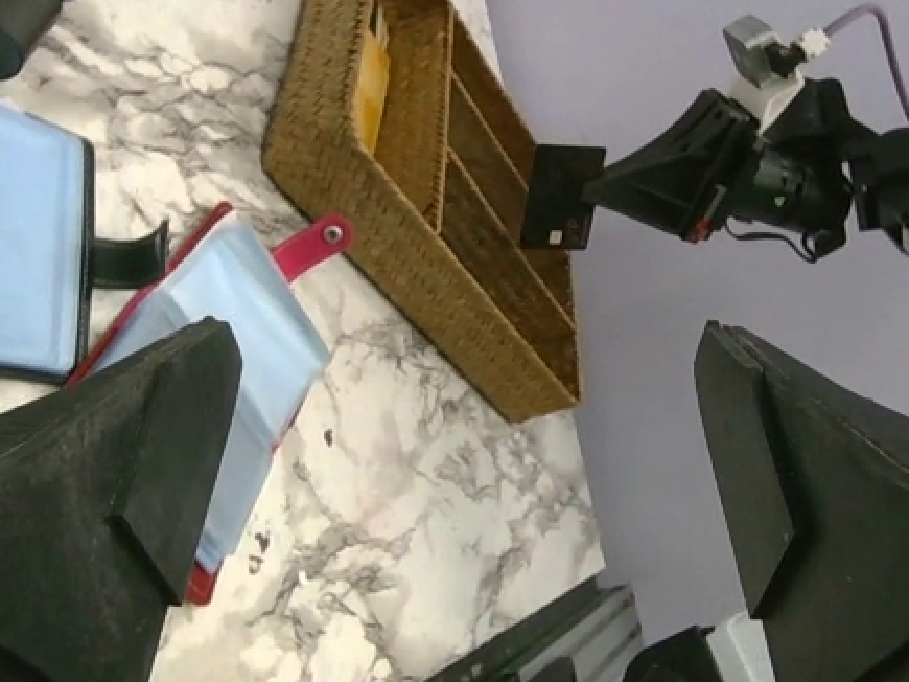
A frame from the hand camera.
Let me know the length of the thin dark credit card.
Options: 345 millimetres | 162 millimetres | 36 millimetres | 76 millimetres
76 millimetres

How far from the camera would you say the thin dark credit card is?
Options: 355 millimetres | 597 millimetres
597 millimetres

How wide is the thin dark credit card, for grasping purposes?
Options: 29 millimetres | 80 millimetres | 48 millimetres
48 millimetres

